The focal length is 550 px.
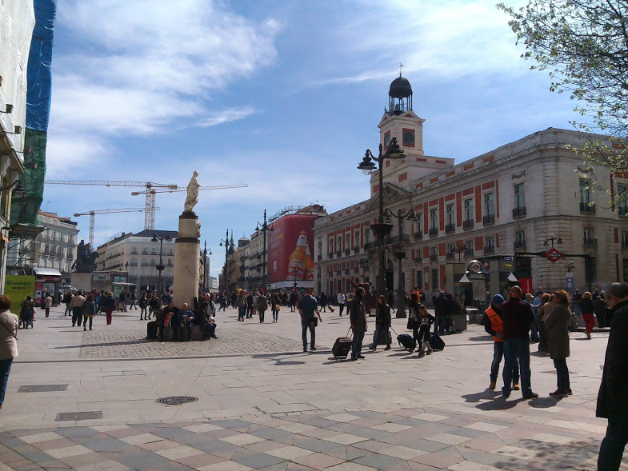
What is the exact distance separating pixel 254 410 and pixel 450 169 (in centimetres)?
4409

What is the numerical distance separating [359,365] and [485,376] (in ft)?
8.25

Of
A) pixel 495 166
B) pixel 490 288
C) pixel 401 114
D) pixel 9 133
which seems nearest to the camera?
pixel 9 133

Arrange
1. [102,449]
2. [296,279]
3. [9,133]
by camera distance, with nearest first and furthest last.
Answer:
[102,449] → [9,133] → [296,279]

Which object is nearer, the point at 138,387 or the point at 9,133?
the point at 138,387

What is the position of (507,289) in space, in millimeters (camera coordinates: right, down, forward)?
(8572, 2409, 24203)

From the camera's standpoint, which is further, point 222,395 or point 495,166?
point 495,166

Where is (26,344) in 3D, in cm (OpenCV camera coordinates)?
(-789, 299, 1502)

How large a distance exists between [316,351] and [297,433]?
785 cm

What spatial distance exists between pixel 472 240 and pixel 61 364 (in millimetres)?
37226

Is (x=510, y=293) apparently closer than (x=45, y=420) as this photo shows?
No

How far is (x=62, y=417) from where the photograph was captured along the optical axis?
671cm

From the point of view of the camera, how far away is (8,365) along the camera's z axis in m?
6.98

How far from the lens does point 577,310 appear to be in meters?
22.5

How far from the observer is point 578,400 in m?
7.76

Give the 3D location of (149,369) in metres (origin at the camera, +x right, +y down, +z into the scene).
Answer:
(-3.20, 2.61, 10.62)

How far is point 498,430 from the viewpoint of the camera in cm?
599

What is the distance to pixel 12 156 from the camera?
2122 cm

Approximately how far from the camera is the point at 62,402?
7531mm

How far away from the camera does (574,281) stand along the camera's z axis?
35.1 meters

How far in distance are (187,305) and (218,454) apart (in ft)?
40.8

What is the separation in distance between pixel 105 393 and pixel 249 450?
3880mm

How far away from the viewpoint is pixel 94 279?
52.1 metres
